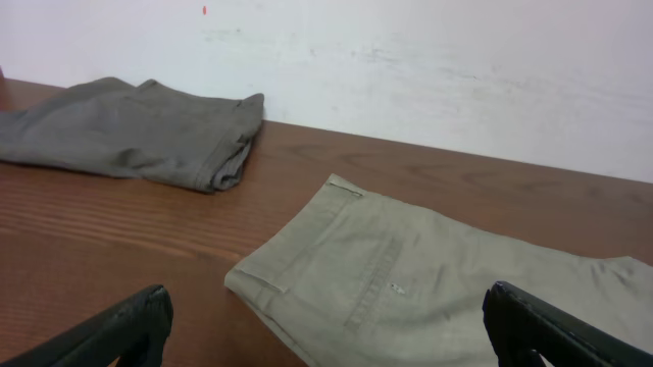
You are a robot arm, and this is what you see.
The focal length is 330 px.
- Does the end effector need a leftward or rightward shift to align with the khaki shorts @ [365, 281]? Reply in plain English.
- I'm going with right.
- The khaki shorts — how far ahead of the fingertips along the approach axis? Roughly is fine. Reply in plain English.
- Around 174 mm forward.
